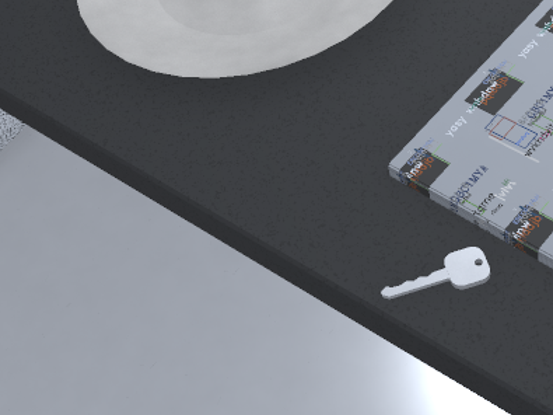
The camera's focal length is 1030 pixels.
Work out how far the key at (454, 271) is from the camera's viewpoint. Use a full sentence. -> The distance from the camera to the key at (454, 271) comes out to 49.8 centimetres.
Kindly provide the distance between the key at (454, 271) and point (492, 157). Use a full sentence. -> A string stretched from the key at (454, 271) to point (492, 157) would measure 6.7 centimetres.
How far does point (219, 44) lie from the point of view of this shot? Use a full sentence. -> Along the camera's viewing axis, point (219, 44) is 61.9 centimetres out.
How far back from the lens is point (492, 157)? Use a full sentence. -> From the viewpoint of this photo, point (492, 157) is 52.5 centimetres away.
